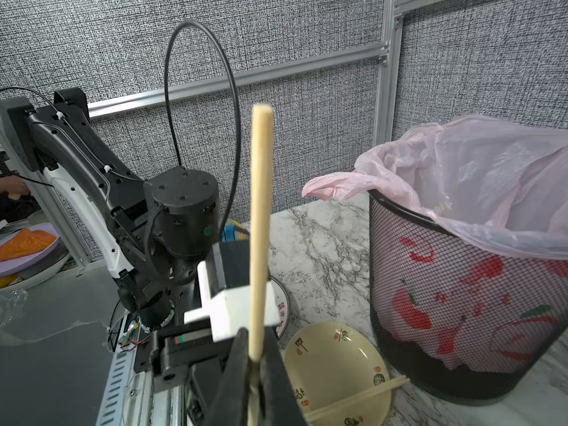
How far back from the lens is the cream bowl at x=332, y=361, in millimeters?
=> Roughly 403 mm.
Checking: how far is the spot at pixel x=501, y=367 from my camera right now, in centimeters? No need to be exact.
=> Roughly 31 cm.
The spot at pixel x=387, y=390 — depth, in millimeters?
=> Roughly 355 mm.
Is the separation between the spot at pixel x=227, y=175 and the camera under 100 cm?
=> Yes.
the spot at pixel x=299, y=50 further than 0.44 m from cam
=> Yes.
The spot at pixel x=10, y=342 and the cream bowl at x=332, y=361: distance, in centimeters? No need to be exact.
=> Roughly 69 cm.
